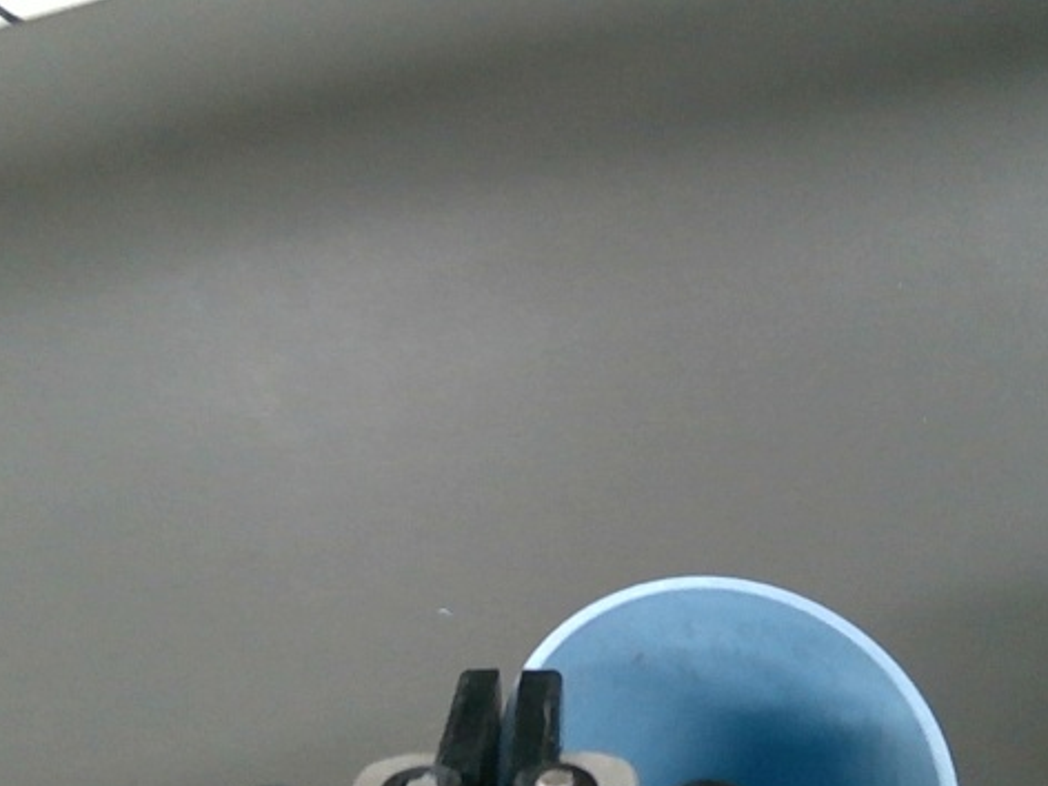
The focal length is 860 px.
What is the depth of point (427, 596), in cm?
57.9
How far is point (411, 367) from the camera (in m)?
0.582
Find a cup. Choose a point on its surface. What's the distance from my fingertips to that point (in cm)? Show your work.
Where the fingertips would meet: pixel (512, 759), depth ≈ 16.4 cm
Cup: pixel (700, 678), depth ≈ 20.1 cm
Ahead = object depth − fingertip depth = 20.1 − 16.4 = 3.7 cm
Right of the fingertips ≈ 4.2 cm
Down from the fingertips ≈ -0.5 cm
Distance = √(ahead² + right² + down²) = √(3.7² + 4.2² + (-0.5)²) = 5.6 cm
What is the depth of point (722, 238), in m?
0.560
